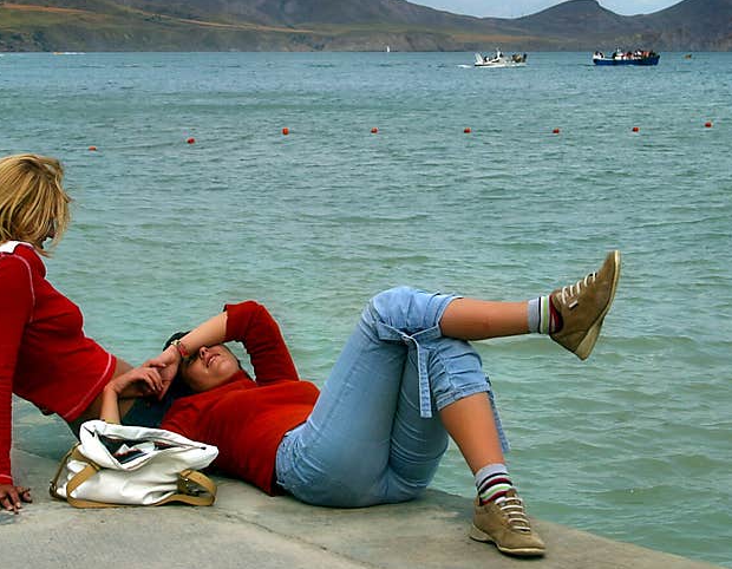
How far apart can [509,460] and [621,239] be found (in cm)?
952

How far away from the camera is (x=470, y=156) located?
29376 mm

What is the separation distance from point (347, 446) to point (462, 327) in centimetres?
65

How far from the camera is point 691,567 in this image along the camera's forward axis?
390cm

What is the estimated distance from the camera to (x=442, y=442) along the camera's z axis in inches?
168

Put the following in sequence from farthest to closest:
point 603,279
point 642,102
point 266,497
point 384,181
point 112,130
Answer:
point 642,102 → point 112,130 → point 384,181 → point 266,497 → point 603,279

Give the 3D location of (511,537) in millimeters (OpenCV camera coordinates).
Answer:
(460, 800, 3906)

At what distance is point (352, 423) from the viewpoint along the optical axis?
4104 mm

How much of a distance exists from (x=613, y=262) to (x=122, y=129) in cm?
3637

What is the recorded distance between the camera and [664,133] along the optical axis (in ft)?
122

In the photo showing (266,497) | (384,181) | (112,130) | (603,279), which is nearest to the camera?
(603,279)

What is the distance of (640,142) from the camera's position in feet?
111

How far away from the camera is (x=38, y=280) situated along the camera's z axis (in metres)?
4.26

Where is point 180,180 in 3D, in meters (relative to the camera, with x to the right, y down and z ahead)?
(-3.48, -1.96, 22.94)

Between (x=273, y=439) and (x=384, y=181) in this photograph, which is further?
(x=384, y=181)

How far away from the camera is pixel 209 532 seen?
3.98 meters

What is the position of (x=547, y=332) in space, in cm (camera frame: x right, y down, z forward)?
(58, 15, 396)

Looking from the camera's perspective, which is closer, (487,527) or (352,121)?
(487,527)

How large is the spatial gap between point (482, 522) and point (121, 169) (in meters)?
22.2

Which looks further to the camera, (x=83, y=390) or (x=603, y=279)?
(x=83, y=390)

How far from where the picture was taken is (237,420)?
4.65 m

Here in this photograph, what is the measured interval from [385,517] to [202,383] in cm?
95

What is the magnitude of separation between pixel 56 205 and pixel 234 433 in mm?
1086
